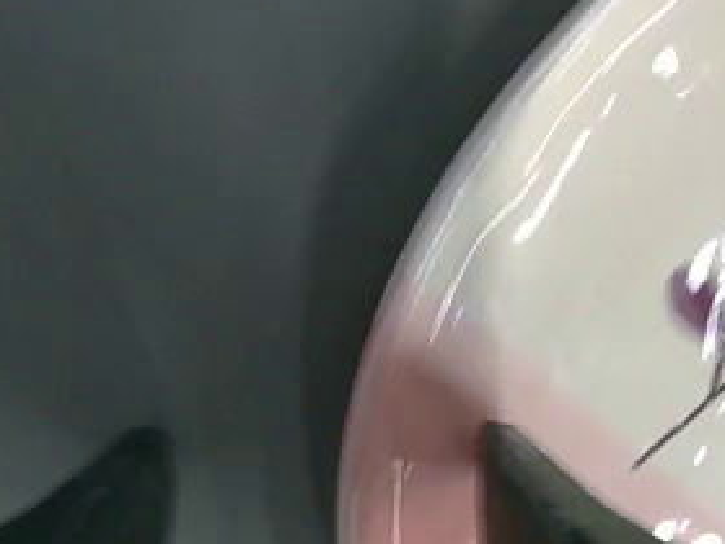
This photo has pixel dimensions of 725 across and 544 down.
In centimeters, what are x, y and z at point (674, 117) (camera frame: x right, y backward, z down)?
(4.0, -13.4, -2.0)

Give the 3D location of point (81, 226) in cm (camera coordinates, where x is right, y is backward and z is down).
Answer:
(-3.7, -13.2, -0.6)

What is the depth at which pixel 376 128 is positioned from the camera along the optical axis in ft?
0.442

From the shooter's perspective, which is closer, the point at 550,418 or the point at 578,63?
the point at 578,63

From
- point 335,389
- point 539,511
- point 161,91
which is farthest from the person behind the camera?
point 335,389

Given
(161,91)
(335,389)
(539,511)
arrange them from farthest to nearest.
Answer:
1. (335,389)
2. (161,91)
3. (539,511)

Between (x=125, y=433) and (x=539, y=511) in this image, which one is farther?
(x=125, y=433)

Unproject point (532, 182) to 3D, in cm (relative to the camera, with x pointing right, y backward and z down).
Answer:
(2.2, -13.3, -1.1)

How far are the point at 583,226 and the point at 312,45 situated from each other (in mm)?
43

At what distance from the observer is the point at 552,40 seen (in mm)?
124

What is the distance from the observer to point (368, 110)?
0.439 feet

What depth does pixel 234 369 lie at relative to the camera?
5.68 inches

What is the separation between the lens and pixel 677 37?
0.424ft

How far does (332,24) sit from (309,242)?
29 mm

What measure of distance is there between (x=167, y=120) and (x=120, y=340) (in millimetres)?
32

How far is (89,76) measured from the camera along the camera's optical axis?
125mm

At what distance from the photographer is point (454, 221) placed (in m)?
0.131

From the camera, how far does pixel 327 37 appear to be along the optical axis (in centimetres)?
12.9

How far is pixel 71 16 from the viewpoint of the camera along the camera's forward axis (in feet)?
0.402

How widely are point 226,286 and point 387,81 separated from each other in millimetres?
35

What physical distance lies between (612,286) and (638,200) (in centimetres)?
1.3

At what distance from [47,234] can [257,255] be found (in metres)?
0.028

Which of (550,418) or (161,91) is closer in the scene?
(161,91)
